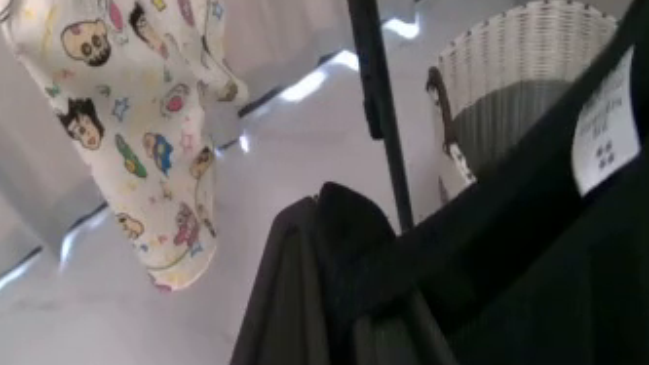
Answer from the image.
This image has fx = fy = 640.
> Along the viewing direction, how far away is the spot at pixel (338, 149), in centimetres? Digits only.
158.5
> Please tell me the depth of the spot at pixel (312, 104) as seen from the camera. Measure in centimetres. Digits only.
171.1
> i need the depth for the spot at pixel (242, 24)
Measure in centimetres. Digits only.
155.4
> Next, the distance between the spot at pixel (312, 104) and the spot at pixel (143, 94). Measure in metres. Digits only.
1.123
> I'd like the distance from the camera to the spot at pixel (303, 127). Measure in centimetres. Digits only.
166.0
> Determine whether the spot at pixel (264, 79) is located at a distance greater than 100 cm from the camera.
Yes.
